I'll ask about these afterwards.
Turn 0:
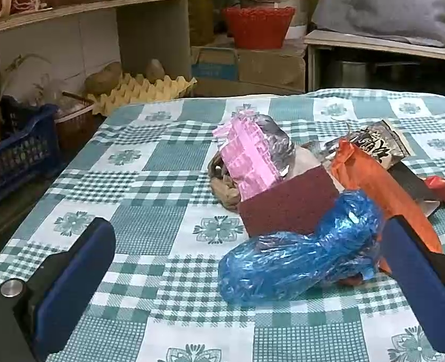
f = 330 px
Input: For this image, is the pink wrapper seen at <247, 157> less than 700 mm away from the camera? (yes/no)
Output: Yes.
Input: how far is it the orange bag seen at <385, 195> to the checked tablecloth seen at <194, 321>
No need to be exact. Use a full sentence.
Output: The distance from the orange bag seen at <385, 195> to the checked tablecloth seen at <194, 321> is 184 mm.
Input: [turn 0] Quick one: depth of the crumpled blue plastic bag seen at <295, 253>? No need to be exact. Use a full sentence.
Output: The distance between the lens and the crumpled blue plastic bag seen at <295, 253> is 222 mm.
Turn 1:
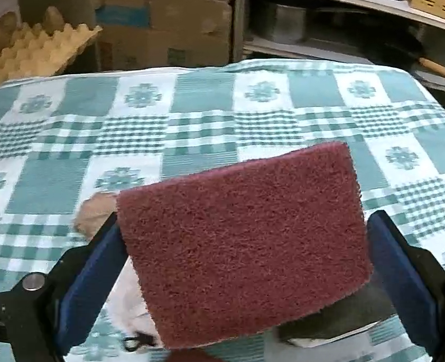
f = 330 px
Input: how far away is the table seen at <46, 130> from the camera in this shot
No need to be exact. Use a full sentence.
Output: The camera is separated from the table seen at <46, 130> by 357 mm.
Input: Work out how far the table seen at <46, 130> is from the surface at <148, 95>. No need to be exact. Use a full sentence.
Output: The distance separating the table seen at <46, 130> and the surface at <148, 95> is roughly 143 mm.
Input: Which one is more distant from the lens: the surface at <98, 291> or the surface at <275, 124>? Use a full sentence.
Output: Depth comparison of the surface at <98, 291> and the surface at <275, 124>: the farther is the surface at <275, 124>.
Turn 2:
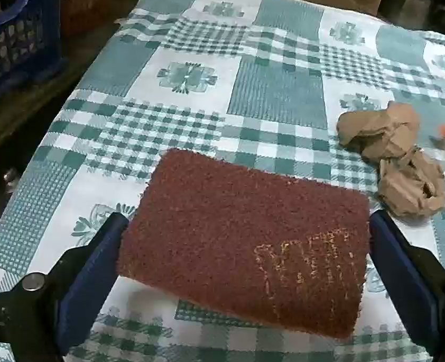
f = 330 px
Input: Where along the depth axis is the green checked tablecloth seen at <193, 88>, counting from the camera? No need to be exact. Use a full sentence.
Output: The camera sees the green checked tablecloth seen at <193, 88> at a depth of 254 mm.
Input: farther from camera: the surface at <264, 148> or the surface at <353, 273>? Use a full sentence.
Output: Seen from the camera, of the surface at <264, 148> and the surface at <353, 273> the further one is the surface at <264, 148>.
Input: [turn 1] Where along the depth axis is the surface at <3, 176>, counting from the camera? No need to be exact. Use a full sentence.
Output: Relative to the camera, the surface at <3, 176> sits at a depth of 304 mm.
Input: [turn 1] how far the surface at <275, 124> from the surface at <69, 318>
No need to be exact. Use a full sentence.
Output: The straight-line distance between the surface at <275, 124> and the surface at <69, 318> is 349 mm.
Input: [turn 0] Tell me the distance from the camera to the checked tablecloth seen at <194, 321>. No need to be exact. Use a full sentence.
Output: The depth of the checked tablecloth seen at <194, 321> is 233 mm.
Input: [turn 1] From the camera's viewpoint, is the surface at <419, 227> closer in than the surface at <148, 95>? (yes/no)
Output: Yes.
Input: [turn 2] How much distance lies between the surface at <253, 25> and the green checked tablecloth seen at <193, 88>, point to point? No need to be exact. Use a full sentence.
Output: The distance from the surface at <253, 25> to the green checked tablecloth seen at <193, 88> is 140 mm.
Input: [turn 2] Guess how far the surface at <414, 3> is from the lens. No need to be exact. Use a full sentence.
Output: The depth of the surface at <414, 3> is 706 mm.
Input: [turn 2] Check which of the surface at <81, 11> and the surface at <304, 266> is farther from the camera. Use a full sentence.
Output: Looking at the surface at <81, 11> and the surface at <304, 266>, the one further back is the surface at <81, 11>.
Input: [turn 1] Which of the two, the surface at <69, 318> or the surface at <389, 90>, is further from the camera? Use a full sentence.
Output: Out of the surface at <69, 318> and the surface at <389, 90>, the one further from the camera is the surface at <389, 90>.
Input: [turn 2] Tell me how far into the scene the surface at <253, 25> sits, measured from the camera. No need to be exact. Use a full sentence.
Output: Seen from the camera, the surface at <253, 25> lies at a depth of 334 mm.
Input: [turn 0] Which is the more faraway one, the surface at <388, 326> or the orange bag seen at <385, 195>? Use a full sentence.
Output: Of the surface at <388, 326> and the orange bag seen at <385, 195>, the more distant from the viewpoint is the orange bag seen at <385, 195>.
